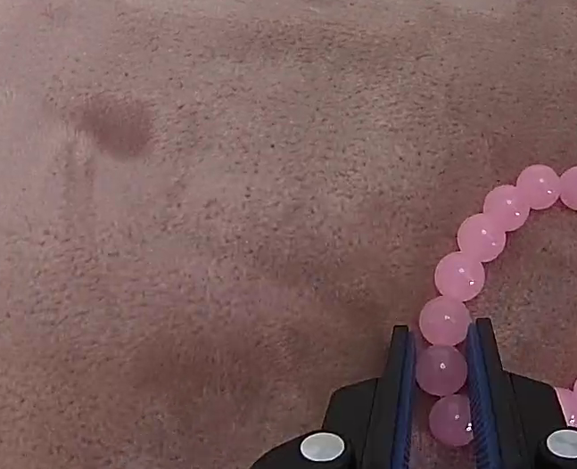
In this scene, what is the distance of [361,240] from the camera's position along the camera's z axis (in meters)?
0.128

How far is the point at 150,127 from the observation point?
14.9 centimetres

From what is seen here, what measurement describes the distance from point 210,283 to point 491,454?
71 millimetres

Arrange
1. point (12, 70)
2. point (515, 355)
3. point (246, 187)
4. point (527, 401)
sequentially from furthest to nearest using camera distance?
point (12, 70)
point (246, 187)
point (515, 355)
point (527, 401)

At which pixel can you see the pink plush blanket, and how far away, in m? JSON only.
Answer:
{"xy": [157, 37], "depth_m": 0.169}

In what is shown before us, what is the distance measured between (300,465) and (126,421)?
1.75 inches

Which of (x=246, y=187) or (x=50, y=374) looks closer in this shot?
(x=50, y=374)

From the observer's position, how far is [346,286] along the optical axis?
0.122m

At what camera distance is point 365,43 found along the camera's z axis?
0.167 metres

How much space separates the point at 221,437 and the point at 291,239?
0.049 m

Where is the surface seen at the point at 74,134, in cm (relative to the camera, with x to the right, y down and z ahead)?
(-6.2, -2.7, 14.7)

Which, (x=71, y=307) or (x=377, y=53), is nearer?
(x=71, y=307)

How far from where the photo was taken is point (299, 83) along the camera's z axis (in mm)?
158

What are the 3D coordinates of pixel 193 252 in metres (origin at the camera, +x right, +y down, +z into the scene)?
(-0.023, 0.004, 0.128)

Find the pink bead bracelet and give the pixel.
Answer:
(550,288)

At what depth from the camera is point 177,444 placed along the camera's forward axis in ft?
0.340

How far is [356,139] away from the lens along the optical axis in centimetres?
14.5

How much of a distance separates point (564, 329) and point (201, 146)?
10.2 centimetres

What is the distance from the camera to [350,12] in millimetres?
178
